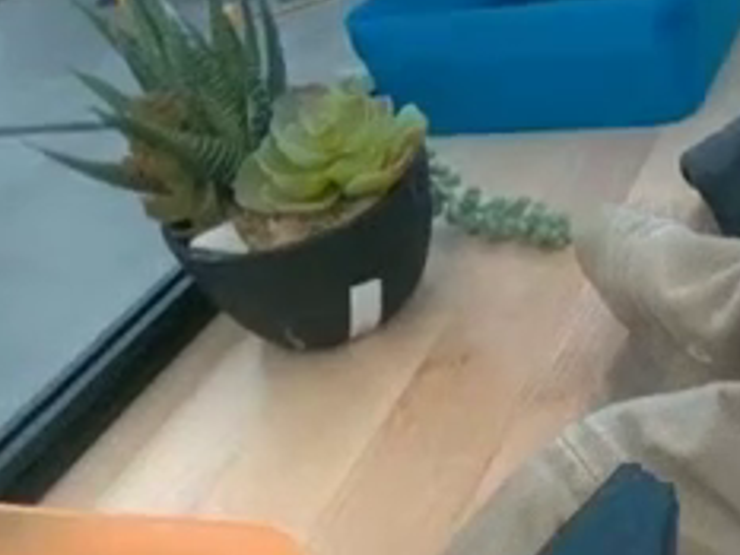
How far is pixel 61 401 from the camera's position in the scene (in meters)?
0.407

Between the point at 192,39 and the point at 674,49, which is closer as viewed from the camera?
the point at 192,39

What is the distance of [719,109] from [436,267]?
6.65 inches

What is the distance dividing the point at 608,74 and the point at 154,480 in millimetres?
275

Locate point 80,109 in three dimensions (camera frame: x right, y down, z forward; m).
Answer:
(-0.967, -0.584, 3.911)

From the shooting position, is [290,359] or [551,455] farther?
[290,359]

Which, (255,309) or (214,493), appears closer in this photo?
(214,493)

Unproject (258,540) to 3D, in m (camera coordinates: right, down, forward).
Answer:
(-0.022, 0.056, 0.229)

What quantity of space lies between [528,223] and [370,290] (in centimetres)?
8.2

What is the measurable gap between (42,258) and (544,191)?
2.551m

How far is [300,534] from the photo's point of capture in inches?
12.77

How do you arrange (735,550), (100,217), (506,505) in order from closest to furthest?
(735,550) < (506,505) < (100,217)

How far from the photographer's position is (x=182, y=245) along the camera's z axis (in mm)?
396

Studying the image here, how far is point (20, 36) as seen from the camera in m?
5.098

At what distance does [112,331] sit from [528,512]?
25.4cm

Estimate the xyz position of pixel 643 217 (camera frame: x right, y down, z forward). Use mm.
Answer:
(83, -19, 307)

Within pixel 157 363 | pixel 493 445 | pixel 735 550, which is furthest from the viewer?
pixel 157 363

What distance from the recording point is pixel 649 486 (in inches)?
3.60

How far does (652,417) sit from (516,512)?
0.122ft

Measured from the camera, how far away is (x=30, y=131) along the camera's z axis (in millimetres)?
3853

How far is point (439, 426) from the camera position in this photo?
34.7 centimetres

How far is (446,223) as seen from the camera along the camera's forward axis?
469mm

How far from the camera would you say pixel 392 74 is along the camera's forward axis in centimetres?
55.2
